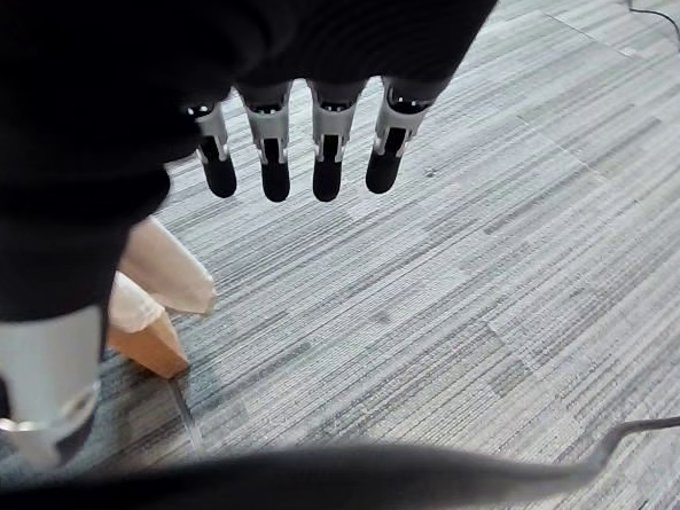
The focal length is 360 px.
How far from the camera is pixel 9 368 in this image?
9.5 centimetres

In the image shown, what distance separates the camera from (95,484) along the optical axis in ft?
0.53

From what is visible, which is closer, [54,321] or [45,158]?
[45,158]

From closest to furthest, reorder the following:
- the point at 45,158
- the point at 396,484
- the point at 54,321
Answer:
the point at 45,158 → the point at 54,321 → the point at 396,484

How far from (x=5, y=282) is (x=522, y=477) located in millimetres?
423

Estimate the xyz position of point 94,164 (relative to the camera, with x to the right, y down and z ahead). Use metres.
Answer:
(-0.047, -0.017, 0.068)

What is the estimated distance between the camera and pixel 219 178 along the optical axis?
19.8cm

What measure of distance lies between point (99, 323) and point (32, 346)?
1.6cm

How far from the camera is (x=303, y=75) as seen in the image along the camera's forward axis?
0.256 ft

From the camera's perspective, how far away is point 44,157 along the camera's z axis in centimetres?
6.3

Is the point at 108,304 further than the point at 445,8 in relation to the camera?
Yes

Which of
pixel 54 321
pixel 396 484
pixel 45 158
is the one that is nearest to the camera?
pixel 45 158

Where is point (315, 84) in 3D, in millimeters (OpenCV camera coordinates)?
(-7, -47, 101)

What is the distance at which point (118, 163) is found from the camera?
71mm

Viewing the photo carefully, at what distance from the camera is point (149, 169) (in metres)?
0.08

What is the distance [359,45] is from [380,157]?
0.304 feet

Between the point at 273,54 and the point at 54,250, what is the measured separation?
2.42 inches

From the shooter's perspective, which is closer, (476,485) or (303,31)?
(303,31)

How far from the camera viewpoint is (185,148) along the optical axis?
0.08 meters

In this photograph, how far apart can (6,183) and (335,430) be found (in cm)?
44.7

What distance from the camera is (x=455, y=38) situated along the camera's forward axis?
0.251 feet

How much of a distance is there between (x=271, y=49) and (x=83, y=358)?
103 millimetres

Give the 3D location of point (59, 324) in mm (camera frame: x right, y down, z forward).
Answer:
(-75, 19, 91)
